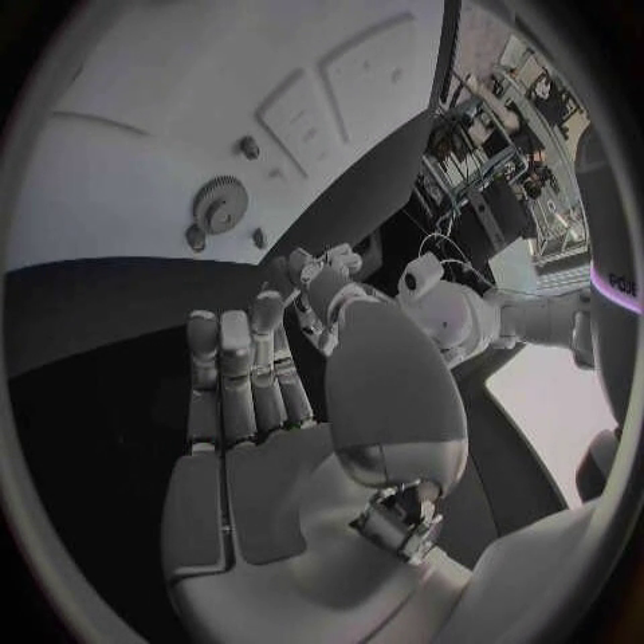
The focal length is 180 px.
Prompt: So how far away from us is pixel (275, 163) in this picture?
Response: ~17.0 centimeters

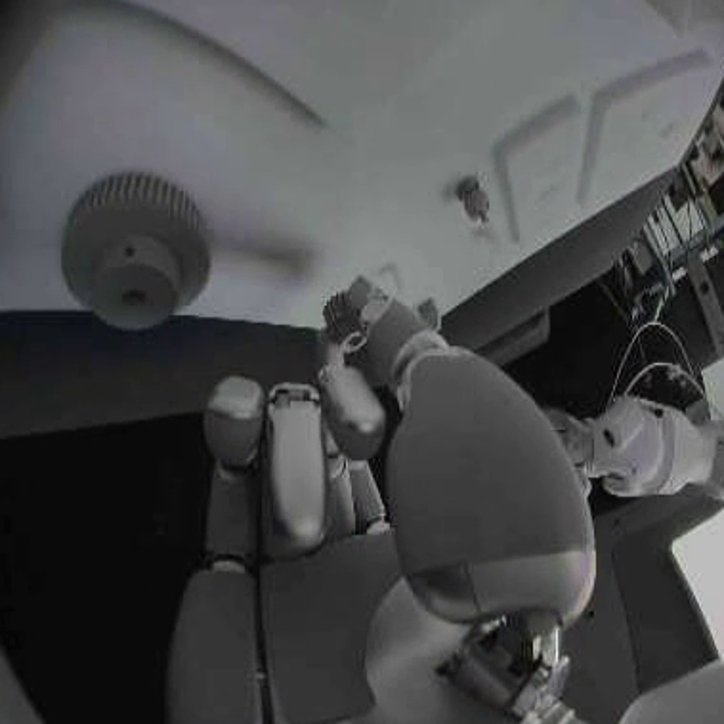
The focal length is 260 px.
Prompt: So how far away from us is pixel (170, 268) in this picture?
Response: ~7.7 centimeters

